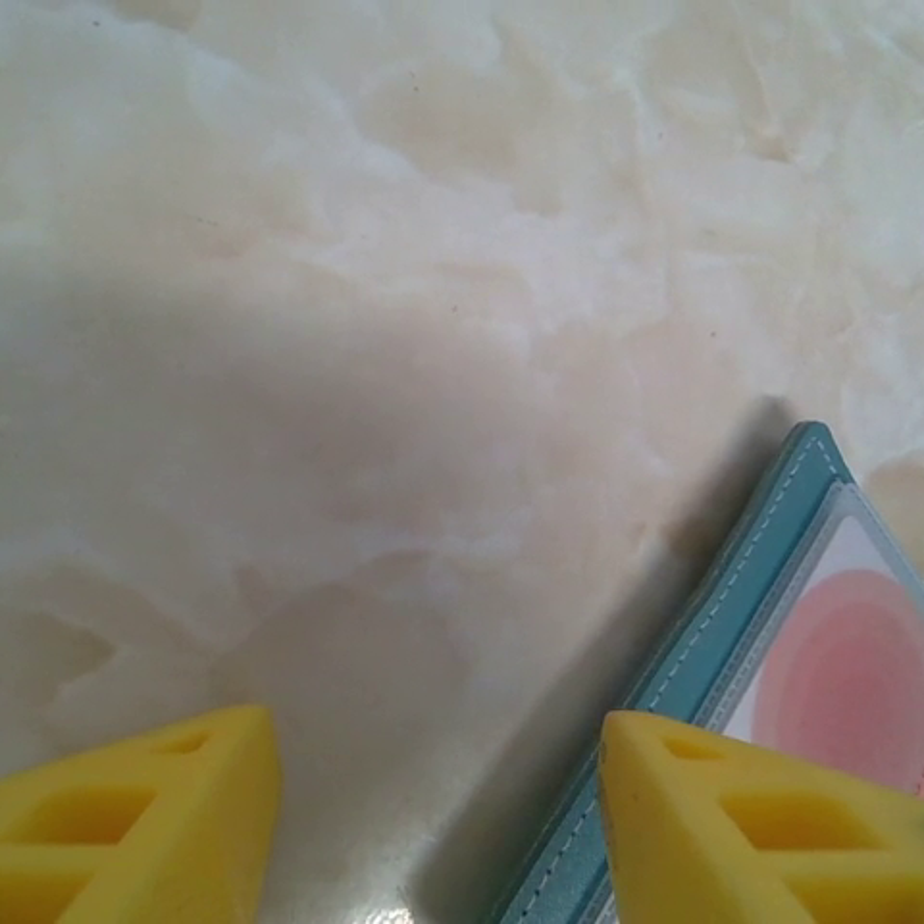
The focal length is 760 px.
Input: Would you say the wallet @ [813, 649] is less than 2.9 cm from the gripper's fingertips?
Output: No.
